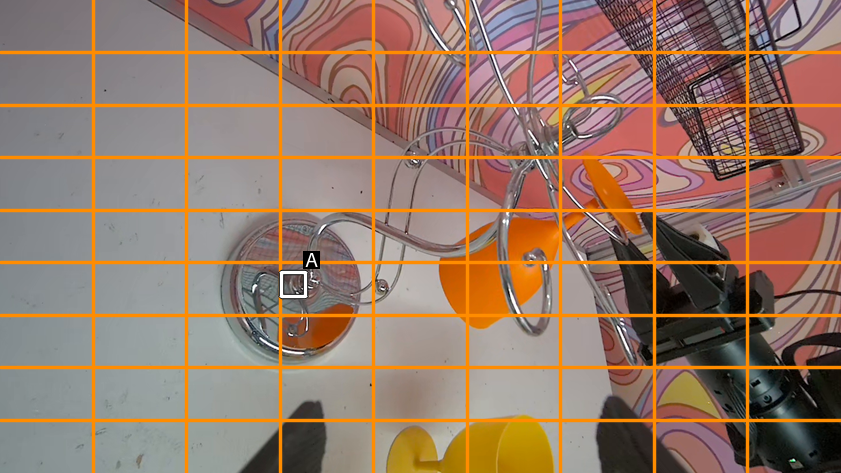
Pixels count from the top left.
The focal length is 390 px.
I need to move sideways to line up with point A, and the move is 17 cm left.
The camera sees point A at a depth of 41 cm.
